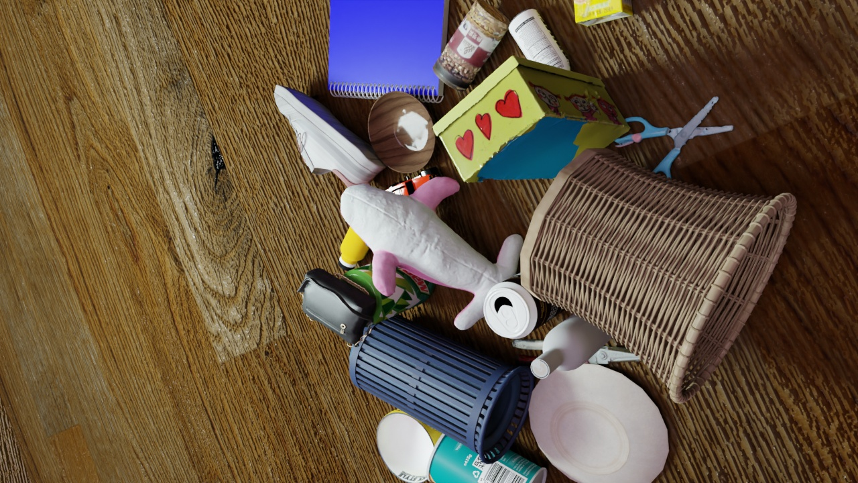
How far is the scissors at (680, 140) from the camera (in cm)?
71.2
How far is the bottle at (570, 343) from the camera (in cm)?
72.4
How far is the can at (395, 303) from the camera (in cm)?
90.7
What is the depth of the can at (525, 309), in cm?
78.6
